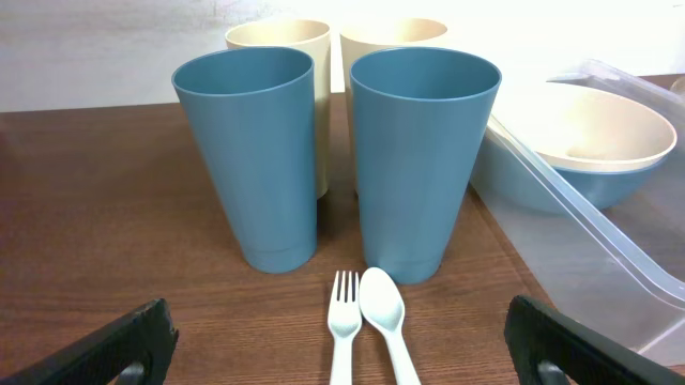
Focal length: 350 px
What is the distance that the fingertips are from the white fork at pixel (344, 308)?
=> 18.0 cm
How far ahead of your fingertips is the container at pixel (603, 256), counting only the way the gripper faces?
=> 9.8 cm
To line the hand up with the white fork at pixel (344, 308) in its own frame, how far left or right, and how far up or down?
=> Right by 0.1 cm and down by 12.5 cm
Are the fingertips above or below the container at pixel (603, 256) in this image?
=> Below
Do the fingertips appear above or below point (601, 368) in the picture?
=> Above
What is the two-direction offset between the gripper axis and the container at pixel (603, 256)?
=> Right by 15.6 cm and down by 5.2 cm
